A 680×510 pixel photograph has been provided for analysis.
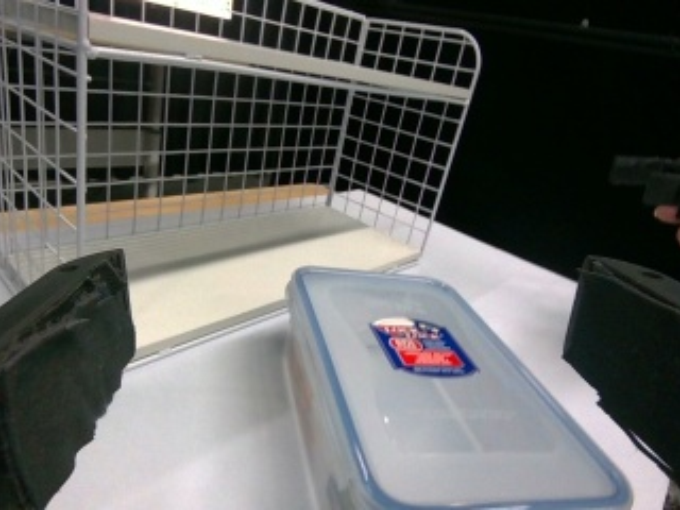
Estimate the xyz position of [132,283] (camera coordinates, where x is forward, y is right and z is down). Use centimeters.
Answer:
(34.8, -16.2, 2.2)

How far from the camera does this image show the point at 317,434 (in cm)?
22.9

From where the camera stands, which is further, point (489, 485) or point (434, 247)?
point (434, 247)

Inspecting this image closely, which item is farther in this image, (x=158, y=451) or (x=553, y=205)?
(x=553, y=205)

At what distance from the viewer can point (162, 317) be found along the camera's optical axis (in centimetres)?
32.1

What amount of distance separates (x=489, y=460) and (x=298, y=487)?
101mm

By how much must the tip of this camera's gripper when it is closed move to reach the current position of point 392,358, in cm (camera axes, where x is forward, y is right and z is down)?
(13.5, 2.6, 4.7)

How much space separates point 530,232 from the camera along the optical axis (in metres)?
0.737

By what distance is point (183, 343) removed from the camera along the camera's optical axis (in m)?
0.317

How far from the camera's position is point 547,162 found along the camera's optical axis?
715mm

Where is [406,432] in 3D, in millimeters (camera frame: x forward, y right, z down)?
(201, 28, 77)

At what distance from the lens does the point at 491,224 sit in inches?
30.33

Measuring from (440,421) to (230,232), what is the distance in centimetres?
33.3

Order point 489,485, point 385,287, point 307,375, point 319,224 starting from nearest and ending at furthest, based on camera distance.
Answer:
1. point 489,485
2. point 307,375
3. point 385,287
4. point 319,224

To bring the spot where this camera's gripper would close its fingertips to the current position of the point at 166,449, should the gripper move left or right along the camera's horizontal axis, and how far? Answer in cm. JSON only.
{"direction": "left", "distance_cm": 9.4}

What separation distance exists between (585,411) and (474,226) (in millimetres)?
451

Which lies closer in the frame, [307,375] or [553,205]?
[307,375]

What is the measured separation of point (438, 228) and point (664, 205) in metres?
0.373

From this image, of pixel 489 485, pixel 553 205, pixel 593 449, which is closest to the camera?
pixel 489 485

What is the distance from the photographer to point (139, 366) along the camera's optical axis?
290 millimetres

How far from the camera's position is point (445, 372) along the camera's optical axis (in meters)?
0.247

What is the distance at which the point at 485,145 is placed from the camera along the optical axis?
0.765 metres

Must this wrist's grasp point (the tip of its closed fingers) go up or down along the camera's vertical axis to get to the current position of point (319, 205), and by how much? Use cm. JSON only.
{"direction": "up", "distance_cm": 8.4}

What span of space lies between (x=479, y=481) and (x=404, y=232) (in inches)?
19.62

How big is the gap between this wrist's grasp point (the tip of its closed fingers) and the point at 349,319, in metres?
0.166

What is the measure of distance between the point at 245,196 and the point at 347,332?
1.328 ft

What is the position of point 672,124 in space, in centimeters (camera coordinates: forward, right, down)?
(62.9, 43.1, -17.0)
